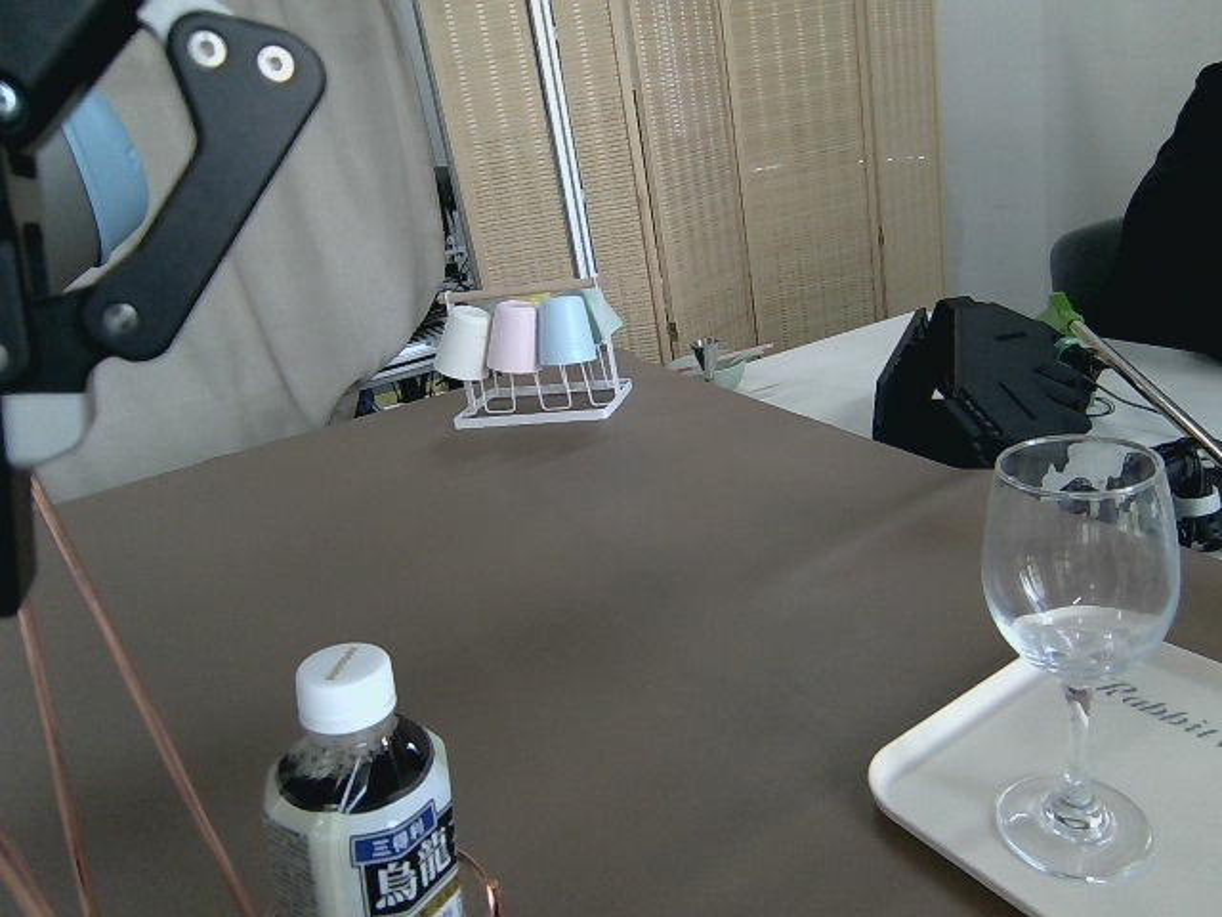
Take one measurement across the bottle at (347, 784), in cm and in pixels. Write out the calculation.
Actual size ~ 6.6 cm
Edges: (265, 793), (447, 775)
Size in the image = sqrt((447 - 265)**2 + (793 - 775)**2) = 183 px
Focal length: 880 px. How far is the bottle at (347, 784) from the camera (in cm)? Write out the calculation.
Distance = focal length * actual size / size in the image = 880 * 6.6 / 183 = 31.7 cm
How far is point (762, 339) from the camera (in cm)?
232.1
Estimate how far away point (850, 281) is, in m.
2.390
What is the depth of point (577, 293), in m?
1.170
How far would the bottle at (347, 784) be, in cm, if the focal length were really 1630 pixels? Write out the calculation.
Distance = focal length * actual size / size in the image = 1630 * 6.6 / 183 = 58.8 cm
